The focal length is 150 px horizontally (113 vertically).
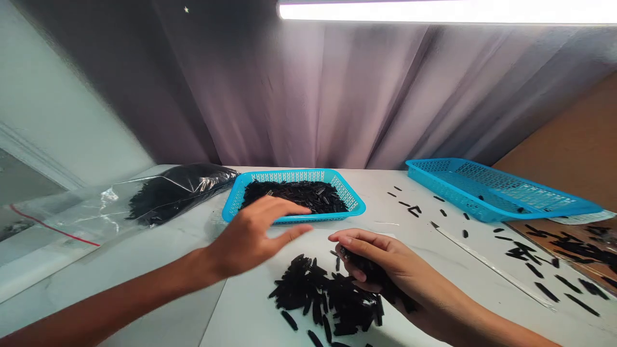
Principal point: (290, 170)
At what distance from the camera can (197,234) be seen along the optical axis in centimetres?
30.6

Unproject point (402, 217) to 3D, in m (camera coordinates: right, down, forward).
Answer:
(0.253, 0.142, 0.340)

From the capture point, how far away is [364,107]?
390 mm

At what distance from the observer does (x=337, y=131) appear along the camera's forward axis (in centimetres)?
48.5

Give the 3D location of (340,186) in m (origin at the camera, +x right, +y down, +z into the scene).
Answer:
(0.130, 0.056, 0.389)

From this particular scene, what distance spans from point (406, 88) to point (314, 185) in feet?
1.282

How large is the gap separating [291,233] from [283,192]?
0.200m

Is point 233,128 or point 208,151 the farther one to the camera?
point 208,151

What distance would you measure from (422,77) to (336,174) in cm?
35.4

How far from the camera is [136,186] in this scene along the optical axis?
14.97 inches

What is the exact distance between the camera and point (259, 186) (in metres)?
0.414

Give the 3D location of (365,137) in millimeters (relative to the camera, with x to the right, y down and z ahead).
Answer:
(227, -131, 454)

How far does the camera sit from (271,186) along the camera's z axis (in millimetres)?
413

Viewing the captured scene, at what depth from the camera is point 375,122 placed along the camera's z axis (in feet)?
1.356

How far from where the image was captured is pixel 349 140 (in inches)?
18.63

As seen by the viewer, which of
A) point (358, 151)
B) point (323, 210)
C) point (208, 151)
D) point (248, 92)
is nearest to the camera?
point (323, 210)

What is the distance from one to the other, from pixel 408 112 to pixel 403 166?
0.239 metres

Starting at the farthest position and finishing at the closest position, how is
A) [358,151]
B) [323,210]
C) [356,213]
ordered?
[358,151] → [323,210] → [356,213]

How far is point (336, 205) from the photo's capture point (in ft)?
1.115

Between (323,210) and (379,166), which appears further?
(379,166)

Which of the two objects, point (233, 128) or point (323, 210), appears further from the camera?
point (233, 128)

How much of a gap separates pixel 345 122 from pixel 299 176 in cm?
25.0

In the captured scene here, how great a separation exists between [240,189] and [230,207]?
7.8 centimetres
